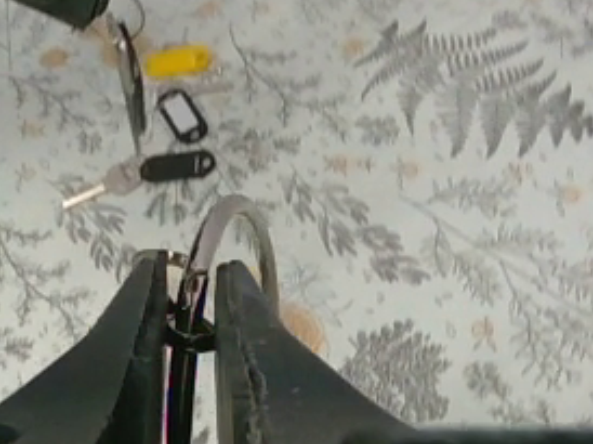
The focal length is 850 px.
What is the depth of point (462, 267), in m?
0.45
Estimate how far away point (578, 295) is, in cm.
42.7
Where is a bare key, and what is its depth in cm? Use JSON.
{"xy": [120, 178], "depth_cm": 54.1}
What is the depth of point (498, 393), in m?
0.41
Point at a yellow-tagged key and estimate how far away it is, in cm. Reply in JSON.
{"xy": [174, 63], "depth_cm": 58.6}
